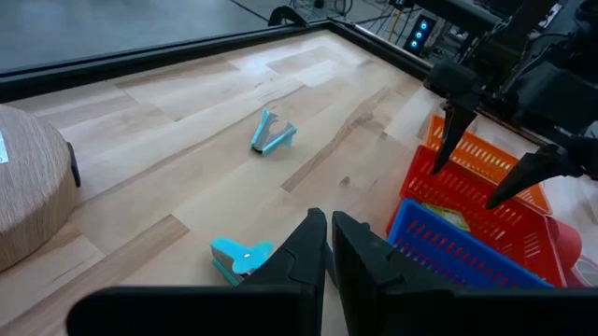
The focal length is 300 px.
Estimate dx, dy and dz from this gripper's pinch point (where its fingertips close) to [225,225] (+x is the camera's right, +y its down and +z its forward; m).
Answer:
(-0.078, 0.029, 0.159)

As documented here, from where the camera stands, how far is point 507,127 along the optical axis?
683 millimetres

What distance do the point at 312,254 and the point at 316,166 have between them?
28.5 cm

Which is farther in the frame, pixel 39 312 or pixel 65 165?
pixel 65 165

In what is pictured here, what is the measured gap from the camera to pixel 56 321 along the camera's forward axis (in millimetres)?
187

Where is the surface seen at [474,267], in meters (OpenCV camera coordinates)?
(0.151, 0.084, 0.263)

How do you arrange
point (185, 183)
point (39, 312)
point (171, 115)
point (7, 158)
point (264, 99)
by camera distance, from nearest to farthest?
point (39, 312) < point (7, 158) < point (185, 183) < point (171, 115) < point (264, 99)

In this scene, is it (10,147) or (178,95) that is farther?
(178,95)

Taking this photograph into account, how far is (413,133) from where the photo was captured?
50.1cm

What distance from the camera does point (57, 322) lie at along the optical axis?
18.7 centimetres

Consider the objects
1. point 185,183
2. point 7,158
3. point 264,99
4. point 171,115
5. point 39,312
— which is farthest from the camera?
point 264,99

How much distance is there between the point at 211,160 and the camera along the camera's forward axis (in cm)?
31.7

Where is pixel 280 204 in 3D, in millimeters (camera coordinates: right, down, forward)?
(-21, 33, 302)

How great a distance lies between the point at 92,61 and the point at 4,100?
4.03 inches

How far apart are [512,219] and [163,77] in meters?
0.468

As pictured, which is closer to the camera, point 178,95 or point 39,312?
point 39,312

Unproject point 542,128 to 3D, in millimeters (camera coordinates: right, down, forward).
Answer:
(219, -40, 272)

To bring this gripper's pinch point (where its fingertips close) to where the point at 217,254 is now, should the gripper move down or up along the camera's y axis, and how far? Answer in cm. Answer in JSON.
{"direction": "down", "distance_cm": 4.3}

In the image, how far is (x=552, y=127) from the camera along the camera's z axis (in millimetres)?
270

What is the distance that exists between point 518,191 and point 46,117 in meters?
0.474

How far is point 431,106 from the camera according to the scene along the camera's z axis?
24.04 inches

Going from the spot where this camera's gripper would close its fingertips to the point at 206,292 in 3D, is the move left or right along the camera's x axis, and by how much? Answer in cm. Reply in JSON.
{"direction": "left", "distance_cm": 2.1}

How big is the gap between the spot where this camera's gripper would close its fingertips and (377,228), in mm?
222

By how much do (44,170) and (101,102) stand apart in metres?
0.141

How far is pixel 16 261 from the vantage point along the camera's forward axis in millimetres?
198

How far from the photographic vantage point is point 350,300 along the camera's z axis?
0.265 ft

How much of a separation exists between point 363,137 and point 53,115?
14.24 inches
